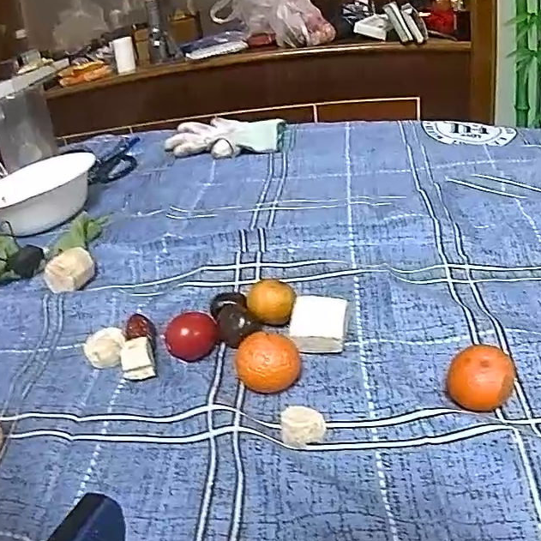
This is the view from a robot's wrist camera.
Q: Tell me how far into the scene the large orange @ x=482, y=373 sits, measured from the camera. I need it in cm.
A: 25.6
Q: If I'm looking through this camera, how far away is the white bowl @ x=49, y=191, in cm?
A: 46.0
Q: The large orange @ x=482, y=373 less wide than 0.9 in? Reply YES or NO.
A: NO
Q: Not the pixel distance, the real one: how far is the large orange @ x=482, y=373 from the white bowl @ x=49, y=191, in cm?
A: 45.4
